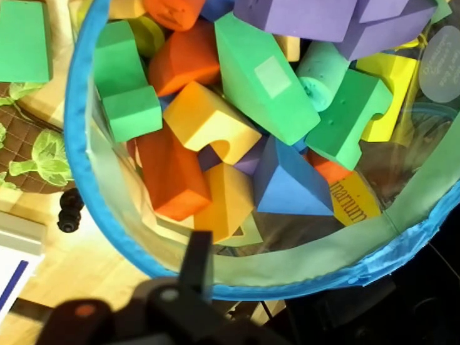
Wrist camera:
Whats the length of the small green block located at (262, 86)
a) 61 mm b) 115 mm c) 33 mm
b)
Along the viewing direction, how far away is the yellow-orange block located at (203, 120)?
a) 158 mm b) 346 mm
b)
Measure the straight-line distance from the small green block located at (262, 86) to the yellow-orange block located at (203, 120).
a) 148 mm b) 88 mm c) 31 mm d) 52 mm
d)
